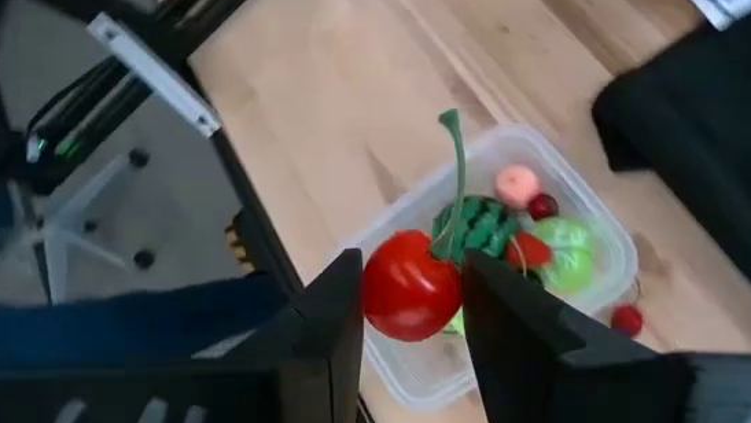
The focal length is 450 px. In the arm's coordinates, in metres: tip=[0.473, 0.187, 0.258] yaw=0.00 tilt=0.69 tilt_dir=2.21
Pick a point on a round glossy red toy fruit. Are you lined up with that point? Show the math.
Round glossy red toy fruit: at (411, 280)
Spot straight below the gripper: (418, 267)
Offset right in the image ≈ 0.003 m
Offset up in the image ≈ -0.003 m
Image right, in the arm's axes = (cos(yaw), sin(yaw)) = (cos(0.00), sin(0.00)) = (1.000, 0.000)
Image up, in the arm's axes = (-sin(yaw), cos(yaw)) = (0.000, 1.000)
Move = offset right × image right + offset up × image up = 0.003 × (1.000, 0.000) + (-0.003) × (0.000, 1.000) = (0.003, -0.003) m
New position = tip + move = (0.473, 0.187) + (0.003, -0.003) = (0.476, 0.184) m
Length of the move = √(0.003² + (-0.003)²) = 0.004 m
Lined up (within 0.02 m)? 0.004 < 0.02, so yes
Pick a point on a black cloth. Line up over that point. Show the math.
Black cloth: at (700, 114)
Spot straight below the gripper: (418, 267)
Offset right in the image ≈ 0.109 m
Offset up in the image ≈ 0.102 m
Image right, in the arm's axes = (cos(yaw), sin(yaw)) = (cos(0.00), sin(0.00)) = (1.000, 0.000)
Image up, in the arm's axes = (-sin(yaw), cos(yaw)) = (0.000, 1.000)
Move = offset right × image right + offset up × image up = 0.109 × (1.000, 0.000) + 0.102 × (0.000, 1.000) = (0.109, 0.102) m
New position = tip + move = (0.473, 0.187) + (0.109, 0.102) = (0.582, 0.289) m
Length of the move = √(0.109² + 0.102²) = 0.149 m
Already lined up (within 0.02 m)? 0.149 ≥ 0.02, so no
